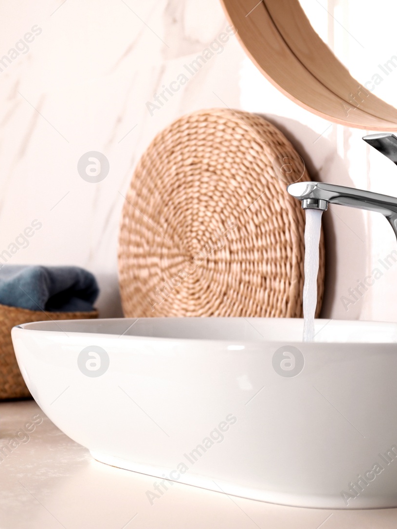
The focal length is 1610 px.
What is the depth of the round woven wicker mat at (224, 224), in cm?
223.8
